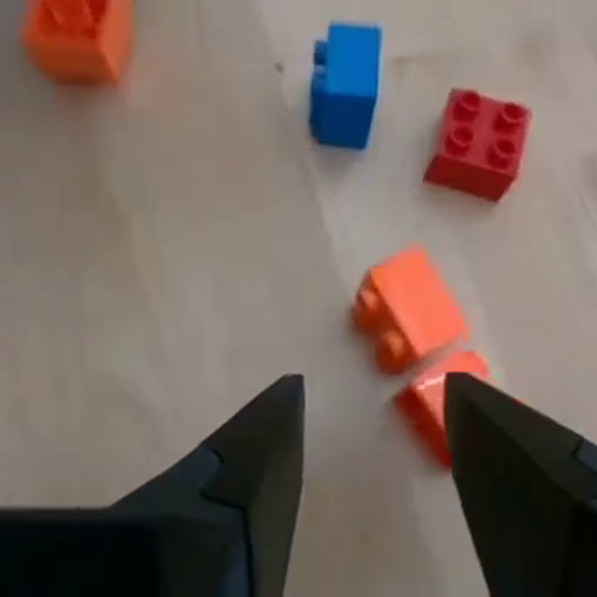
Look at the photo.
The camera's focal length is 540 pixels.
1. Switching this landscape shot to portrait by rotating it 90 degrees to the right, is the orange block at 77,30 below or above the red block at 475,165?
above
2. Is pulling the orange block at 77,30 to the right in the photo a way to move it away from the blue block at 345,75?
no
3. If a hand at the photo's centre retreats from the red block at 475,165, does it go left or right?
left
